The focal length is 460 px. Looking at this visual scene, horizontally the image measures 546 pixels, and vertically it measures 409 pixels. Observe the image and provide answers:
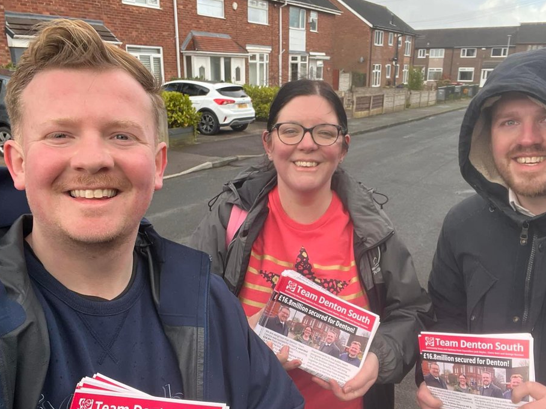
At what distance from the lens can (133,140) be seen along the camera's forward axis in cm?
126

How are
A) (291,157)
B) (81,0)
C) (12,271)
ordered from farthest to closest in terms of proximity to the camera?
(81,0)
(291,157)
(12,271)

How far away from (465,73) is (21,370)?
74.6 meters

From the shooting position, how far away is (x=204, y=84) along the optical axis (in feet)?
51.1

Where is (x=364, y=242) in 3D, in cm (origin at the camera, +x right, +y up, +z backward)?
(38, -16, -189)

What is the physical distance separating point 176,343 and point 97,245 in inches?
13.2

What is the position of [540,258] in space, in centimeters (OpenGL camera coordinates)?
(94, -19, -158)

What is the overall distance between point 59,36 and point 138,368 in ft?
2.90

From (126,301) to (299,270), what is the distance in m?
0.87

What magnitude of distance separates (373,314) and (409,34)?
5032 centimetres

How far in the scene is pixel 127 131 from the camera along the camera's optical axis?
124 centimetres

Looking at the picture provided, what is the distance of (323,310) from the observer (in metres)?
1.68

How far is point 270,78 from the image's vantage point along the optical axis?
27.7 metres

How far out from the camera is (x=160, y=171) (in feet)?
4.92

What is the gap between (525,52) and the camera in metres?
1.73

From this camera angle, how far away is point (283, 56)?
28432 millimetres

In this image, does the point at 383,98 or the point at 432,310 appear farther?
the point at 383,98

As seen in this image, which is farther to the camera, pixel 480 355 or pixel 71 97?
pixel 480 355

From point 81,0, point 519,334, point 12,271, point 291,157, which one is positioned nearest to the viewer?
point 12,271

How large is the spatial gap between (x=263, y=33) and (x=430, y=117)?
10.8 m

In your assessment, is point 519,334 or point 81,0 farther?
point 81,0

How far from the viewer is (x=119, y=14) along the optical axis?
1844 cm

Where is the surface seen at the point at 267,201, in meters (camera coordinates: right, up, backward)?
(-0.03, 0.01, -2.08)
